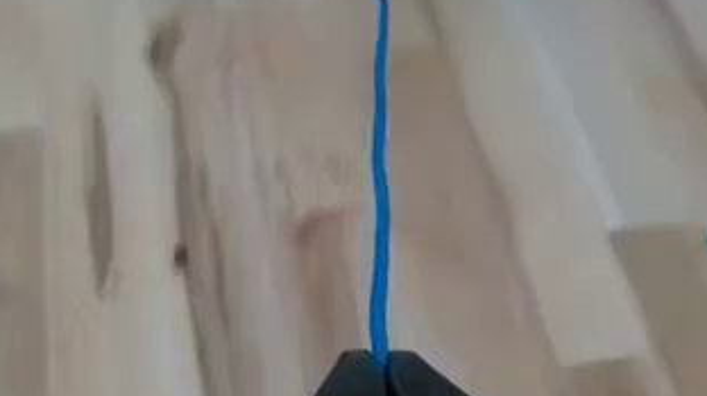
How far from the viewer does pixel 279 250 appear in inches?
11.08

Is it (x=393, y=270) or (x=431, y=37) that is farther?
(x=431, y=37)

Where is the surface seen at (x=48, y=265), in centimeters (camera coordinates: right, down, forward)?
(-11.5, 2.6, 26.7)

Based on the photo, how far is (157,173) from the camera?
294 mm

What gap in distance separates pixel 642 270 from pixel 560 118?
0.078m

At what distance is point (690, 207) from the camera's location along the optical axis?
1.032ft

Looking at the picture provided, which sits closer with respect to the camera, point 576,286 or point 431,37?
point 576,286

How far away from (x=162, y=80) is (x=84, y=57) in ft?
0.120

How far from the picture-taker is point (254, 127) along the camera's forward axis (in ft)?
1.020

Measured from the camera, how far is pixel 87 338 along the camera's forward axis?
0.253 metres

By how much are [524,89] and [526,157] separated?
3.8 centimetres

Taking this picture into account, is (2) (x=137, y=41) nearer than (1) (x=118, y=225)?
No

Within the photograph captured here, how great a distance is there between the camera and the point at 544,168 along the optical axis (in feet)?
1.039

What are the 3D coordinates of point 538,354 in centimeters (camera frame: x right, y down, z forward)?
(6.8, 5.8, 26.9)

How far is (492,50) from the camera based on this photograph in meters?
0.350

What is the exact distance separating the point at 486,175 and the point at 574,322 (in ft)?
0.236

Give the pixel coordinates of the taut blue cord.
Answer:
(377, 132)

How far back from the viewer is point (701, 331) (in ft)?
0.926
